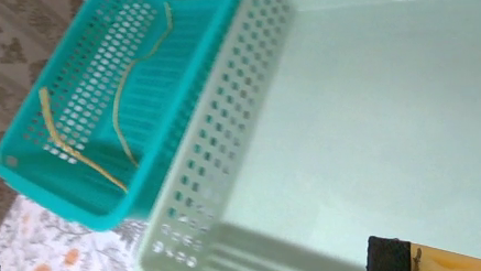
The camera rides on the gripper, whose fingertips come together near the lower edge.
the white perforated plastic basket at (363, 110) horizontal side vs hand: right
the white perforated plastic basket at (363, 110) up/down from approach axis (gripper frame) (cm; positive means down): 9.3
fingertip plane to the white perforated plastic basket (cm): 26.6
